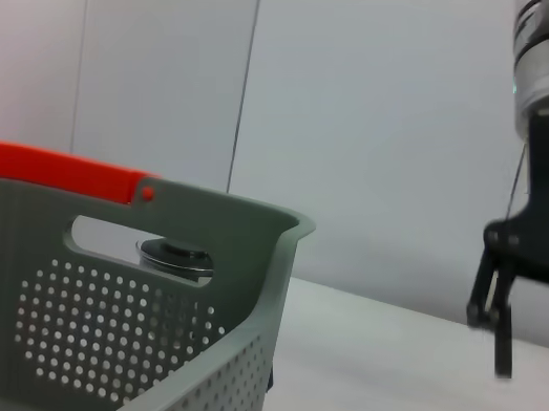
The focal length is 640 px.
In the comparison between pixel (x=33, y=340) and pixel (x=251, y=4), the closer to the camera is pixel (x=33, y=340).
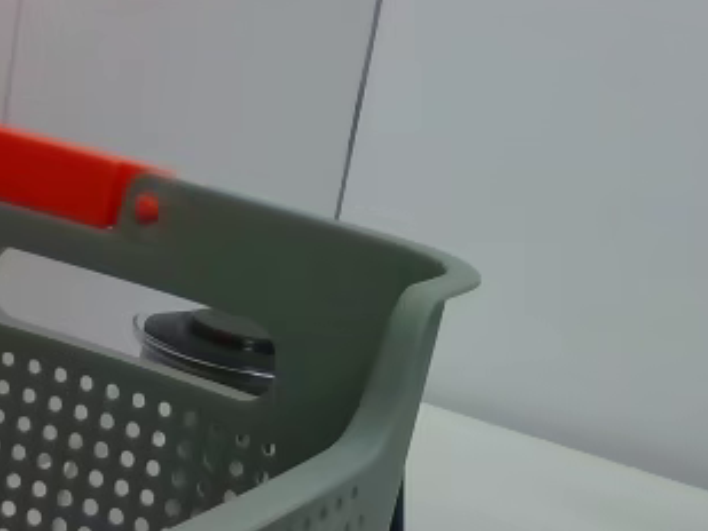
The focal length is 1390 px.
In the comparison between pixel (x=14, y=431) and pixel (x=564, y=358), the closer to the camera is pixel (x=14, y=431).
